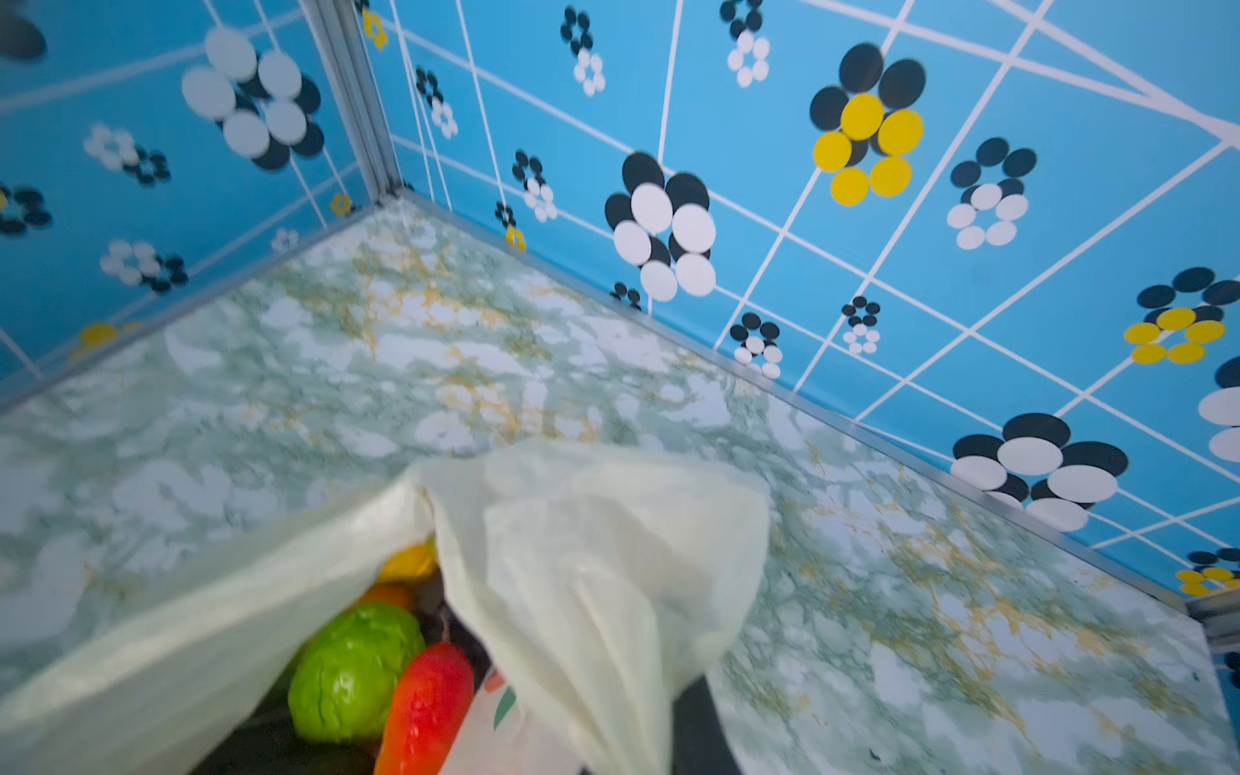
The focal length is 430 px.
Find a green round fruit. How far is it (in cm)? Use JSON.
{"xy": [359, 655], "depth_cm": 25.5}
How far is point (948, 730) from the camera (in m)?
0.359
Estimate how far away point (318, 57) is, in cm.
55.0
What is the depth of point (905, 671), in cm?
38.1
